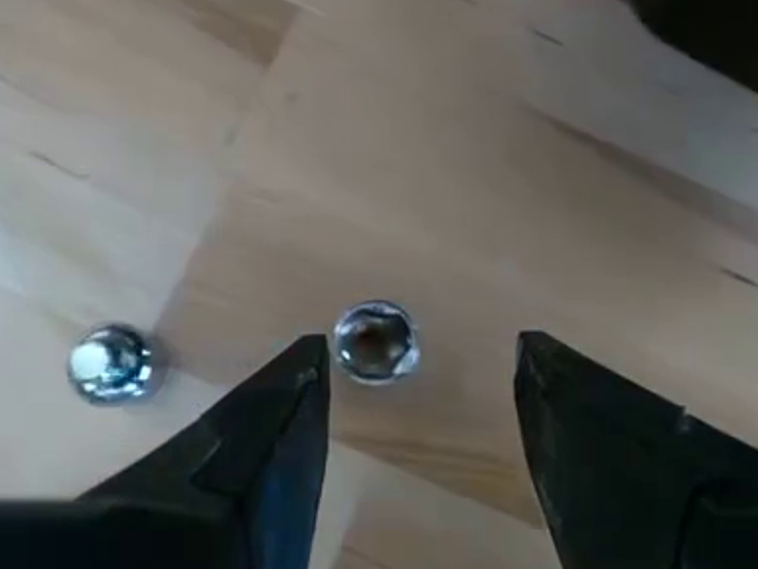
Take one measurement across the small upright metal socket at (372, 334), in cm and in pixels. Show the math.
Real size ≈ 1.7 cm
Edge pixels: (365, 302), (385, 383)
Size in pixels = √((385 − 365)² + (383 − 302)²) = 83 px
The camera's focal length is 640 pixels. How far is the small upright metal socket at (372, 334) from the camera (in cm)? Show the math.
Distance = focal length × real size / size in pixels = 640 × 1.7 / 83 = 13.1 cm
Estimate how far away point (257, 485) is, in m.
0.06
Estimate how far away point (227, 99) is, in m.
0.15
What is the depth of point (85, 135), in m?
0.14
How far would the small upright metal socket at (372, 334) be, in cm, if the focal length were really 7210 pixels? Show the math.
Distance = focal length × real size / size in pixels = 7210 × 1.7 / 83 = 147.7 cm
